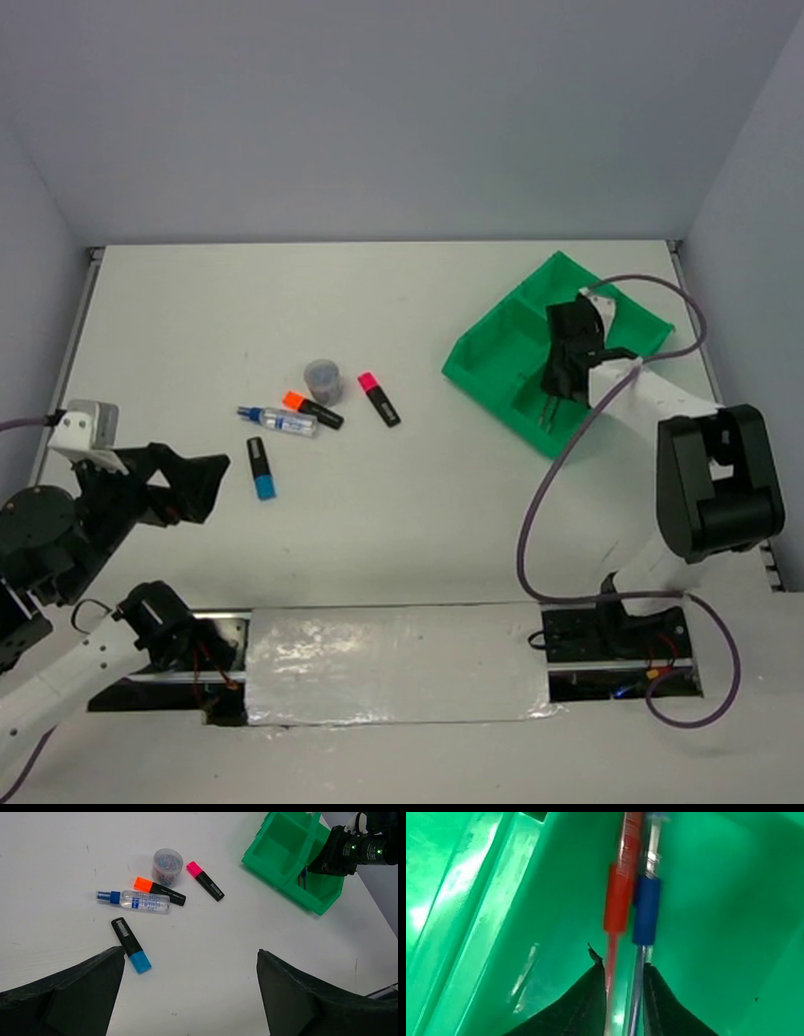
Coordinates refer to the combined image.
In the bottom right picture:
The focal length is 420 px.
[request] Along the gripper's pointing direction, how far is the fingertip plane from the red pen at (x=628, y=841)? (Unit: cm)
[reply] I'd say 4.0 cm.
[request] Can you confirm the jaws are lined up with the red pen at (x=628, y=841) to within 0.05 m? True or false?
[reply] True
